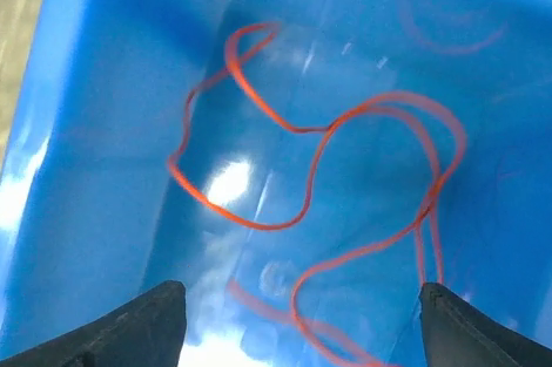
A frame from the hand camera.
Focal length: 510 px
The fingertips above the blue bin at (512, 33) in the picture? no
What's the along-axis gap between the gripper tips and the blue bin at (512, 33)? 2.1 inches
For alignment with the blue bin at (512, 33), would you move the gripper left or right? right
